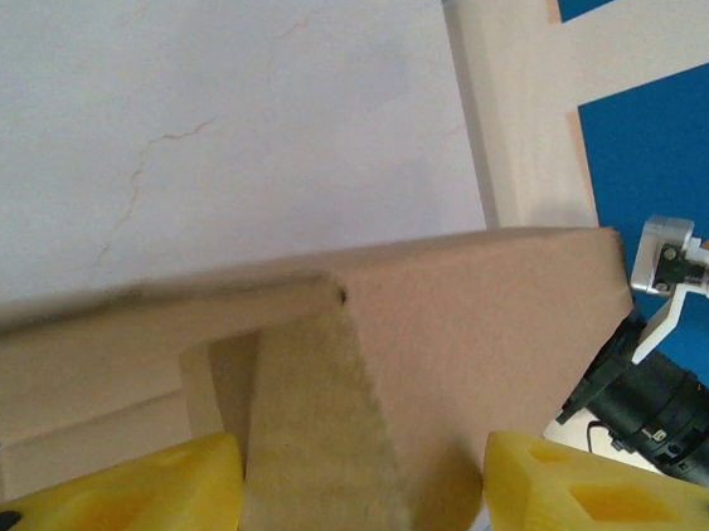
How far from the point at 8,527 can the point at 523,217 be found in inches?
29.10

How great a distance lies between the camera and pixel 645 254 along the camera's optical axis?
0.901ft

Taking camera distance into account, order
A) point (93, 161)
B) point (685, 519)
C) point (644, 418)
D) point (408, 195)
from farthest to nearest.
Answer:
point (408, 195) → point (93, 161) → point (644, 418) → point (685, 519)

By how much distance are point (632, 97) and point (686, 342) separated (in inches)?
12.52

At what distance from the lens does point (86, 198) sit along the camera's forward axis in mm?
312

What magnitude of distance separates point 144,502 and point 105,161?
304mm

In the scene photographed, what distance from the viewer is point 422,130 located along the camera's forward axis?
0.606 m

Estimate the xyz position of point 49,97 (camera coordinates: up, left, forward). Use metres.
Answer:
(0.104, 0.188, 0.304)

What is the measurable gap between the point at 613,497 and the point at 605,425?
26.9 cm

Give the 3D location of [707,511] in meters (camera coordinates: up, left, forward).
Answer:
(-0.031, -0.044, 0.061)

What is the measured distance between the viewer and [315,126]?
1.548 ft

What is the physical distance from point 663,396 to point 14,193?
392 millimetres

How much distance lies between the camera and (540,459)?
0.078 m

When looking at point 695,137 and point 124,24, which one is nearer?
point 124,24

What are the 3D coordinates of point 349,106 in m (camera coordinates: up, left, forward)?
(0.164, 0.005, 0.511)

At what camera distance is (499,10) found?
70.7 cm

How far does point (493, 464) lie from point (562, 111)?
688 millimetres

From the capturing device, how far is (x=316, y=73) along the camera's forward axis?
0.481 metres

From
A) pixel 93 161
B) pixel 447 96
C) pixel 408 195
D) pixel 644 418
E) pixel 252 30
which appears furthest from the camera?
pixel 447 96

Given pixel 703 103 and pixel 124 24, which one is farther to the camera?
pixel 703 103

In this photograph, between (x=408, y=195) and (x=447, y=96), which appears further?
(x=447, y=96)

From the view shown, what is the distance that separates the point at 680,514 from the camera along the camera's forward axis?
0.200ft

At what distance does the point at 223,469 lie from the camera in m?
0.082
